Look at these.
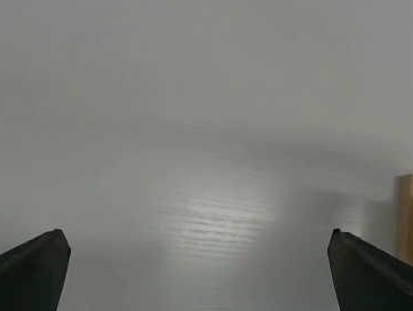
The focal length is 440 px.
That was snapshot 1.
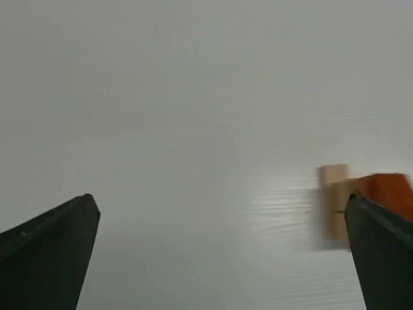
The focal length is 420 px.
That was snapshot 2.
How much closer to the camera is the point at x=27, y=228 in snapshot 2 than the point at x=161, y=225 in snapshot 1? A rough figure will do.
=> 21 centimetres
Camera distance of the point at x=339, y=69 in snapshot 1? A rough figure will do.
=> 38 centimetres
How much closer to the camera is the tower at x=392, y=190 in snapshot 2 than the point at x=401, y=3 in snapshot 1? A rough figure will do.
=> 10 centimetres
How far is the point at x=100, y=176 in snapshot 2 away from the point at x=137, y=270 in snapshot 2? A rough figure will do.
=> 10 centimetres
